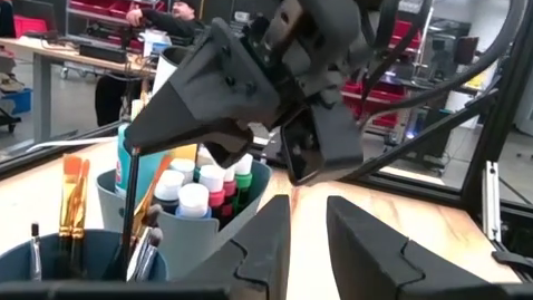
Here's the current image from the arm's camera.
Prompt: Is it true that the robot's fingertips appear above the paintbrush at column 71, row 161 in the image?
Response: No.

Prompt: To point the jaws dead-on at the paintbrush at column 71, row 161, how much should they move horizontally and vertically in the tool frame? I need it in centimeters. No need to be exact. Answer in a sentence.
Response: To center the paintbrush at column 71, row 161 on the tool axis, the gripper moves 13cm left and 2cm down.

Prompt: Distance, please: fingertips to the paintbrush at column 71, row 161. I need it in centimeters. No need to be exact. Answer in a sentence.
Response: The distance separating the paintbrush at column 71, row 161 from the fingertips is 16cm.

